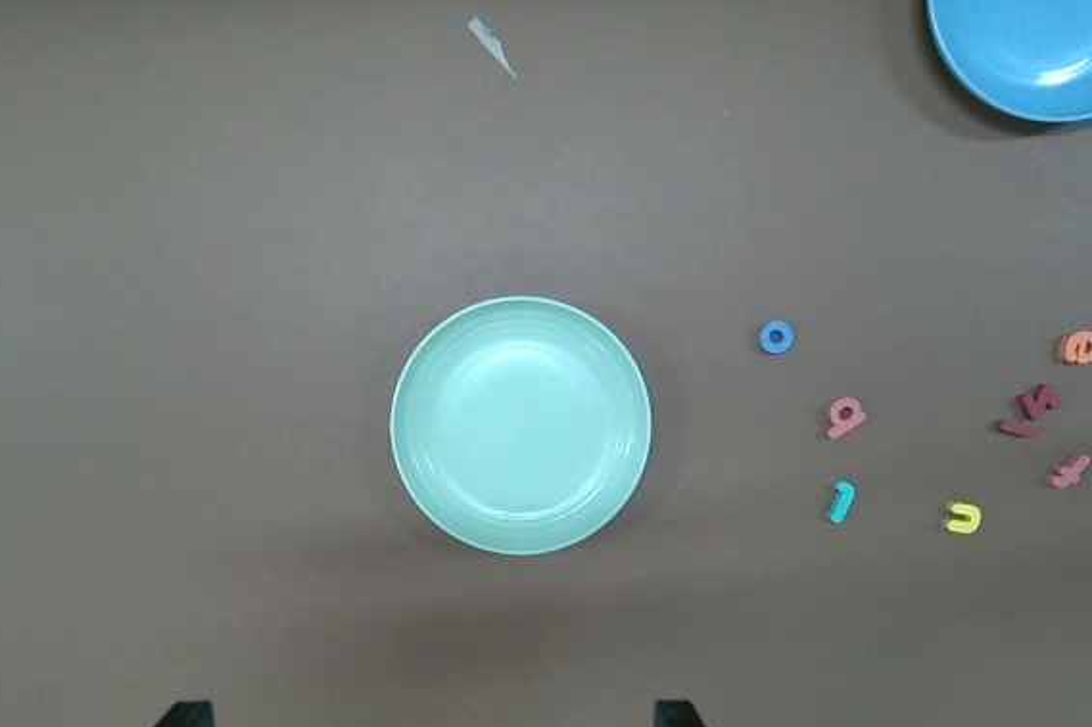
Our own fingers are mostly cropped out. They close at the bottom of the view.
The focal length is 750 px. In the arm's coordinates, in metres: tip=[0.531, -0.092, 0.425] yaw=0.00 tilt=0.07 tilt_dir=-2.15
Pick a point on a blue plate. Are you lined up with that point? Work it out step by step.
Blue plate: at (522, 419)
Where the gripper would land: (490, 437)
Error right in the picture ≈ 0.026 m
Error up in the picture ≈ 0.013 m
Picture right, in the arm's axes = (cos(yaw), sin(yaw)) = (cos(0.00), sin(0.00)) = (1.000, 0.000)
Picture up, in the arm's axes = (-sin(yaw), cos(yaw)) = (0.000, 1.000)
Move = error right × picture right + error up × picture up = 0.026 × (1.000, 0.000) + 0.013 × (0.000, 1.000) = (0.026, 0.013) m
Target = tip + move = (0.531, -0.092) + (0.026, 0.013) = (0.557, -0.079) m
Distance to move = √(0.026² + 0.013²) = 0.029 m
Lined up (within 0.02 m)? 0.029 ≥ 0.02, so no
